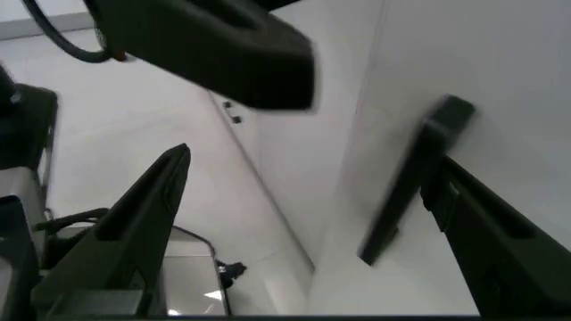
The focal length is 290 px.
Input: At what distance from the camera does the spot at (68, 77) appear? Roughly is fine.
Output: 1.5 metres.
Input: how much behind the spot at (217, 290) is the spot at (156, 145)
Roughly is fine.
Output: 0.6 metres.
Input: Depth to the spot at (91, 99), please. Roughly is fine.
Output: 1.3 metres.
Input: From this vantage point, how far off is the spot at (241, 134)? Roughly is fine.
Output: 1.0 metres.
